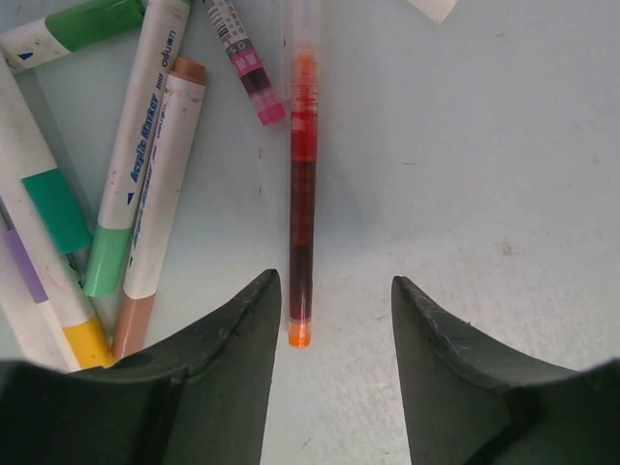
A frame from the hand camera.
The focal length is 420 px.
- Between the point at [443, 426] and the point at [468, 281], what's the distance?
A. 10 cm
B. 6 cm
C. 3 cm
- A
- How far away does the point at [577, 233] sit from the point where this was shot?
A. 23 cm
B. 32 cm
C. 16 cm
- C
- Which is closest to the camera between the point at [240, 302] and the point at [219, 223]?
A. the point at [240, 302]
B. the point at [219, 223]
- A
- Give the 3D distance separating the point at [219, 223] and the point at [240, 302].
A. 6 cm
B. 1 cm
C. 2 cm
D. 3 cm
- A
- Estimate how far from the lens the point at [466, 162] is.
A. 10 cm
B. 16 cm
- B
- I'm trying to tell which is farther from the camera, the point at [468, 281] or the point at [443, 426].
A. the point at [468, 281]
B. the point at [443, 426]
- A
- I'm wondering how far the point at [319, 189] is from the point at [577, 233].
A. 10 cm
B. 83 cm
C. 21 cm
D. 41 cm
- A
- The point at [319, 189] — depth?
A. 11 cm
B. 16 cm
C. 8 cm
- B
